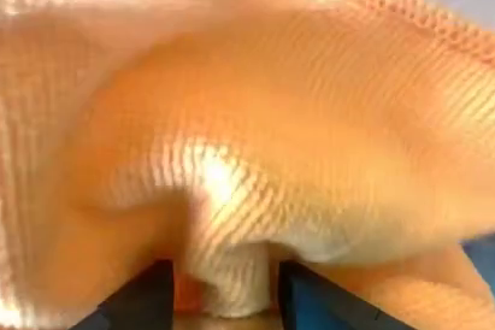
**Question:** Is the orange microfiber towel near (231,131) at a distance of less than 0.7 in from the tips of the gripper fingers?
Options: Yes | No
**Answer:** No

